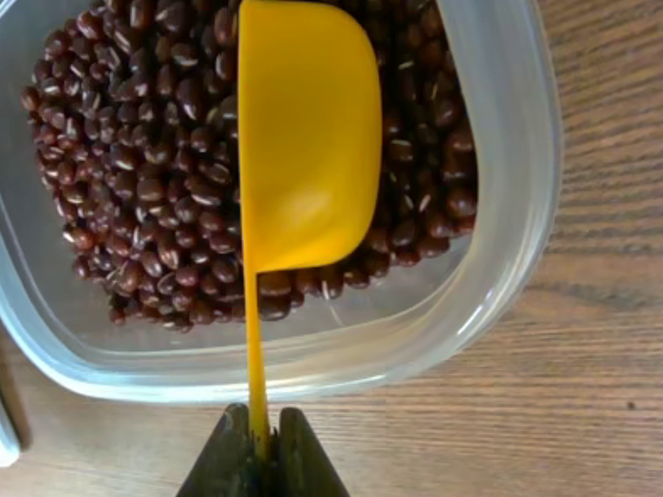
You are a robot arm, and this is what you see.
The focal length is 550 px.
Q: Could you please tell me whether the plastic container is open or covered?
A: The plastic container is open.
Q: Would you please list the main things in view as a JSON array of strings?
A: ["yellow scoop", "dark red beans", "clear plastic container", "black gripper", "wooden surface"]
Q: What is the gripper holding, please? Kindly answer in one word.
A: Scoop
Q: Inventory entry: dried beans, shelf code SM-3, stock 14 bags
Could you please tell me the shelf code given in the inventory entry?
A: The shelf code is SM-3.
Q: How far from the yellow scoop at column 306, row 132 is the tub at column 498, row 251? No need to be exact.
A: 43 mm
